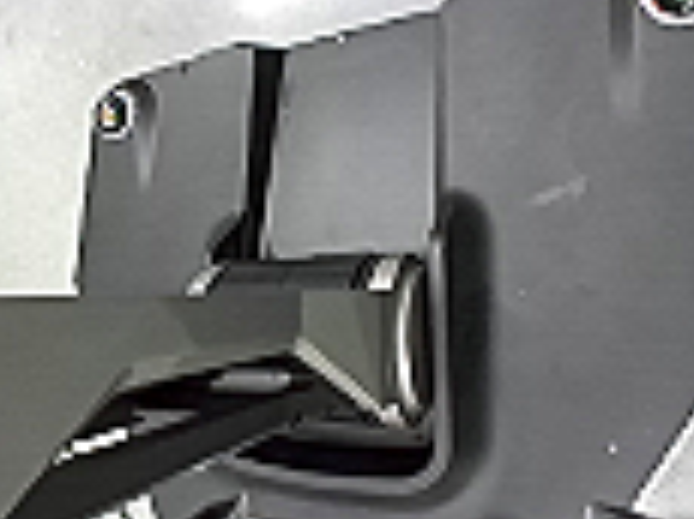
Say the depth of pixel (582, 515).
approximately 35.2 cm

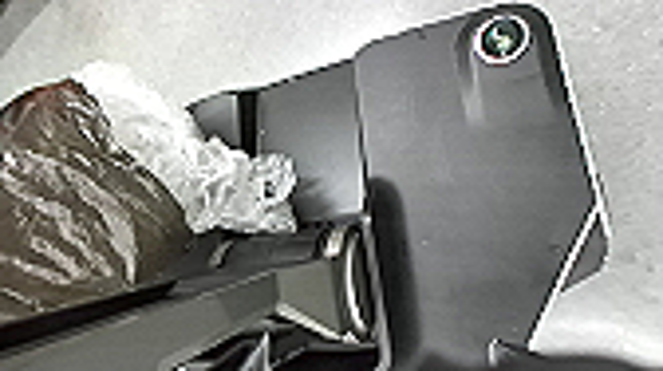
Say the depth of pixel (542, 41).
approximately 37.9 cm

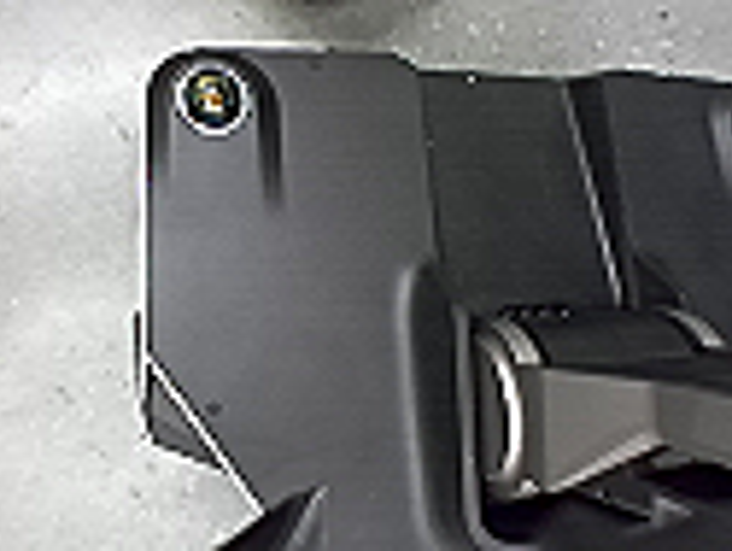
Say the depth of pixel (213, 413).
approximately 39.0 cm

